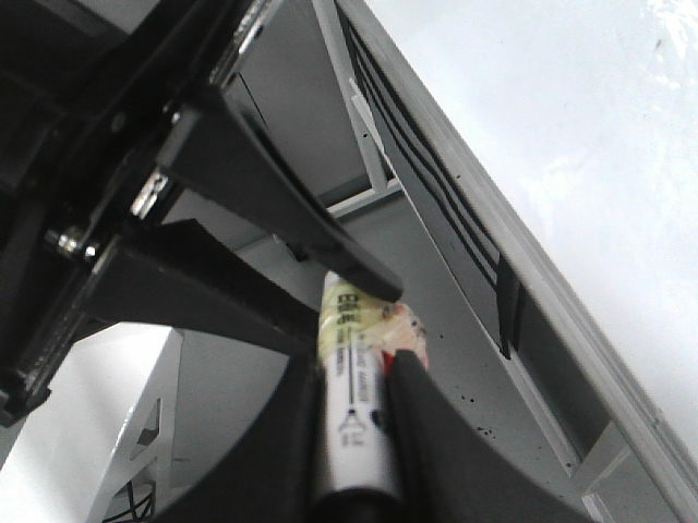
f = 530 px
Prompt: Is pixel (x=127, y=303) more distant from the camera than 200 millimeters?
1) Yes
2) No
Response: 2

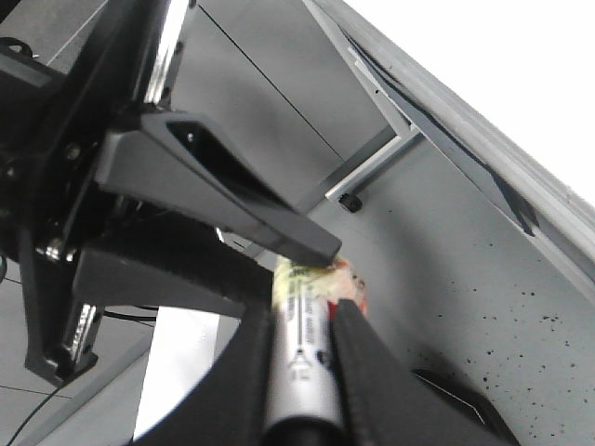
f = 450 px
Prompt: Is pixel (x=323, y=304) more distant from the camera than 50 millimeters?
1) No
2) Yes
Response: 2

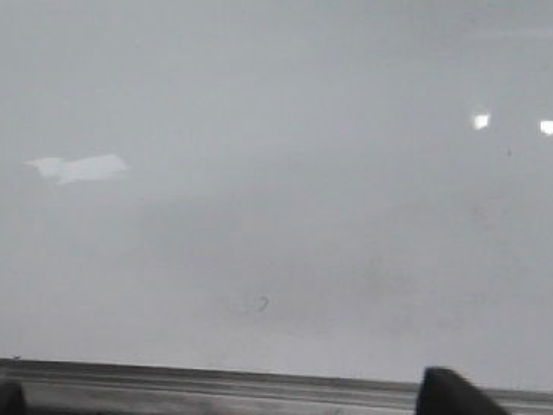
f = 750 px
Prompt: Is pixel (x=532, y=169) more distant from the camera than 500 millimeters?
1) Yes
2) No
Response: 2

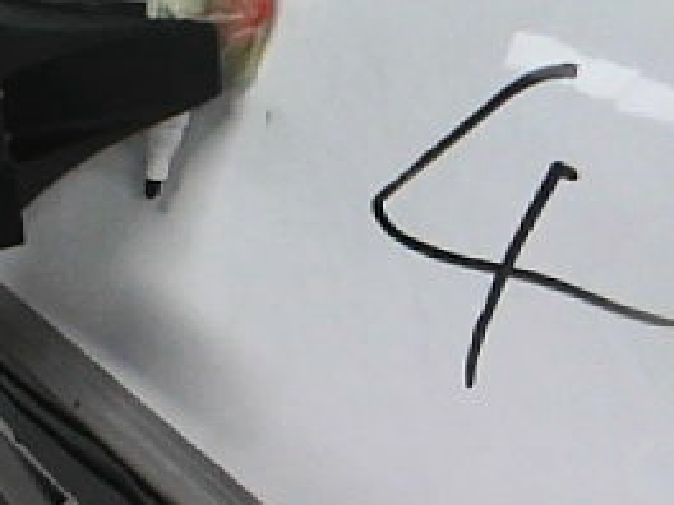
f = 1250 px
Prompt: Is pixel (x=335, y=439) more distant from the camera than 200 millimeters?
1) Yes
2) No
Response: 1

